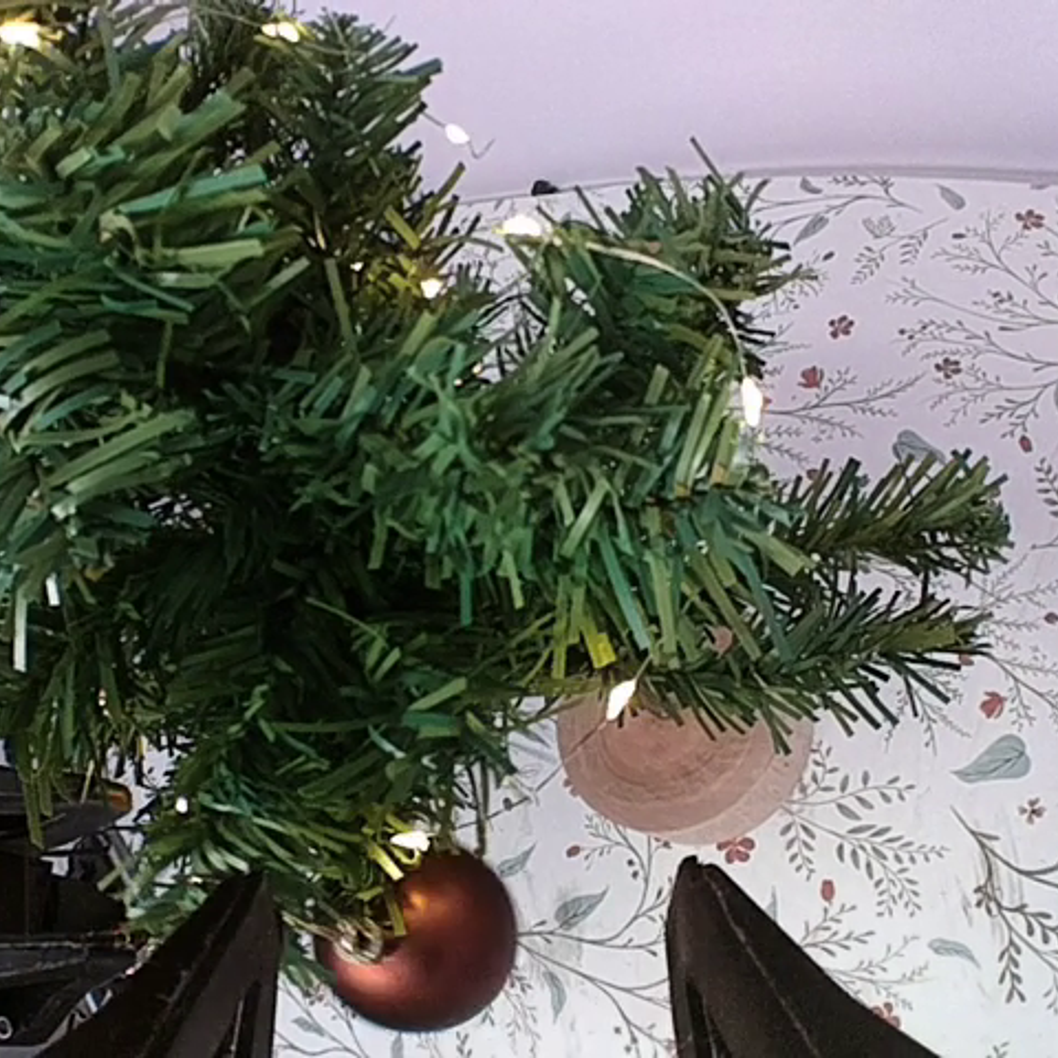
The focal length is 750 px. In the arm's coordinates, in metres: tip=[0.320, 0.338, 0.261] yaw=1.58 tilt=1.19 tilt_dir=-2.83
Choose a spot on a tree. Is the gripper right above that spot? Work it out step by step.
Tree: pixel (272, 497)
Where the gripper would land: (828, 937)
Gap right in the picture ≈ -0.012 m
Gap up in the picture ≈ 0.058 m
Picture right, in the arm's axes = (cos(yaw), sin(yaw)) = (cos(1.58), sin(1.58)) = (-0.009, 1.000)
Picture up, in the arm's axes = (-sin(yaw), cos(yaw)) = (-1.000, -0.009)
Move = gap right · picture right + gap up · picture up = -0.012 · (-0.009, 1.000) + 0.058 · (-1.000, -0.009) = (-0.058, -0.013) m
Target = tip + move = (0.320, 0.338) + (-0.058, -0.013) = (0.262, 0.325) m
Distance to move = √((-0.058)² + (-0.013)²) = 0.059 m
Lined up (within 0.02 m)? 0.059 ≥ 0.02, so no
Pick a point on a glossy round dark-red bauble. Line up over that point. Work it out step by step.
Glossy round dark-red bauble: pixel (439, 975)
Where the gripper would land: (828, 937)
Gap right in the picture ≈ -0.035 m
Gap up in the picture ≈ -0.007 m
Picture right, in the arm's axes = (cos(yaw), sin(yaw)) = (cos(1.58), sin(1.58)) = (-0.009, 1.000)
Picture up, in the arm's axes = (-sin(yaw), cos(yaw)) = (-1.000, -0.009)
Move = gap right · picture right + gap up · picture up = -0.035 · (-0.009, 1.000) + (-0.007) · (-1.000, -0.009) = (0.007, -0.035) m
Target = tip + move = (0.320, 0.338) + (0.007, -0.035) = (0.327, 0.303) m
Distance to move = √(0.007² + (-0.035)²) = 0.036 m
Lined up to begin with (within 0.02 m)? 0.036 ≥ 0.02, so no
